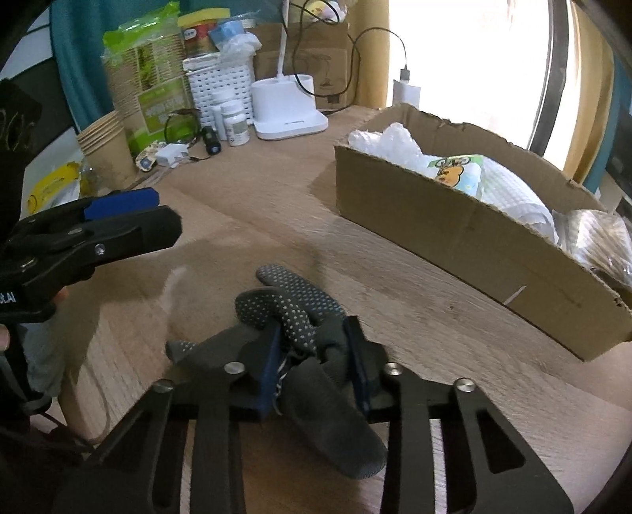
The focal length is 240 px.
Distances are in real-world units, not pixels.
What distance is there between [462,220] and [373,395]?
0.097 m

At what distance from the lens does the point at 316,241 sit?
7.07 inches

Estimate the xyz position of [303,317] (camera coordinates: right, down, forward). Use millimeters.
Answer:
(-4, 27, 112)

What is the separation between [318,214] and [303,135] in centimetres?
17.0

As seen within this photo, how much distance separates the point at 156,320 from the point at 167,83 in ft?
1.140

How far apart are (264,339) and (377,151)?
0.413 ft

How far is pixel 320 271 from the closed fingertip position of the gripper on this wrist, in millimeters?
44

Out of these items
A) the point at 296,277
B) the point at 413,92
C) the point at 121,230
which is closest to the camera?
the point at 121,230

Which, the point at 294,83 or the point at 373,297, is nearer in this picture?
the point at 373,297

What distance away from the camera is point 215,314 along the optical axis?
0.480ft

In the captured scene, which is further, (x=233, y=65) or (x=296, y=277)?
(x=233, y=65)

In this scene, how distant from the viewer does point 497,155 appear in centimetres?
15.8

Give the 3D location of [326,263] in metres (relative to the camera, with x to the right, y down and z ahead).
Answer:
(0.010, 0.003, 0.167)

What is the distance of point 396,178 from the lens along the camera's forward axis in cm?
12.3

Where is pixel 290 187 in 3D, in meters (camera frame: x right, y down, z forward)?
(-0.020, -0.068, 0.226)

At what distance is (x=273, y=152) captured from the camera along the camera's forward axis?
27.6cm

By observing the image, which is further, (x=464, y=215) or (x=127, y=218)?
(x=464, y=215)

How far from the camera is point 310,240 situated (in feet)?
0.595

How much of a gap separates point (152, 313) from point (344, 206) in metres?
0.165

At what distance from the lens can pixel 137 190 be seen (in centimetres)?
13.7

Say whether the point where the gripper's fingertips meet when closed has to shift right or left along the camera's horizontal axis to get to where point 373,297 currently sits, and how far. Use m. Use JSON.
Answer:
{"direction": "right", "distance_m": 0.037}

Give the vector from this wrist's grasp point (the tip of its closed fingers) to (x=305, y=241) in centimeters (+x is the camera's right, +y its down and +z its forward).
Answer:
(-0.6, -4.9, 5.1)

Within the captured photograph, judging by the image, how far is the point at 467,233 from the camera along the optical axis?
11.4 cm

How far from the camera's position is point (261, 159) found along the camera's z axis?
10.43 inches

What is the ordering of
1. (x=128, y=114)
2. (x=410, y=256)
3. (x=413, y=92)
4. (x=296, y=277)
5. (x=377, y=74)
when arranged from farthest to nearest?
(x=377, y=74) > (x=128, y=114) > (x=413, y=92) > (x=410, y=256) > (x=296, y=277)

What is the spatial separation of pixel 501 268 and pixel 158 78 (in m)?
0.459

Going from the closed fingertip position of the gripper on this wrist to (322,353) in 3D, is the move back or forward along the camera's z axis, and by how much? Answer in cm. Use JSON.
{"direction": "back", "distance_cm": 2.9}
